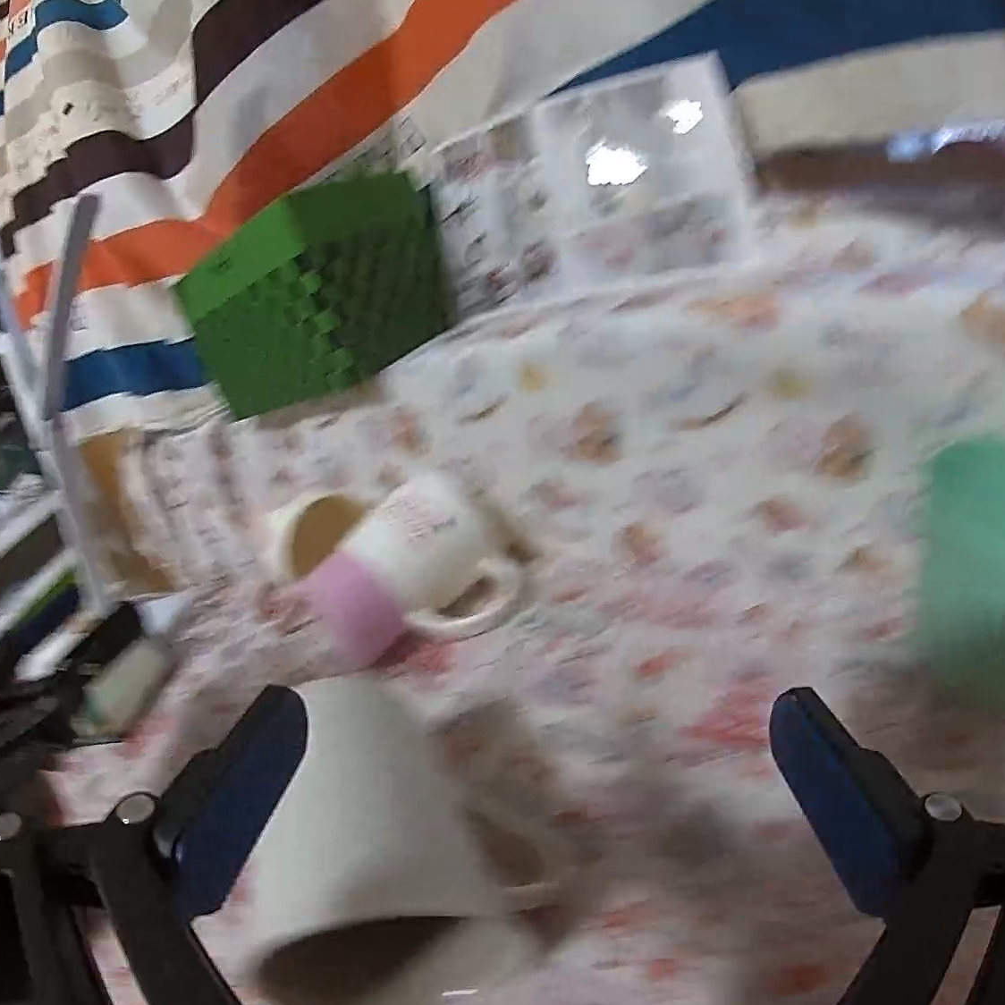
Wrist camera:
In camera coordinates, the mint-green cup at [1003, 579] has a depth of 12.9 cm.
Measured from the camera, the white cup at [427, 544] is 30.6 cm away.
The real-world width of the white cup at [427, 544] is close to 11.7 cm.
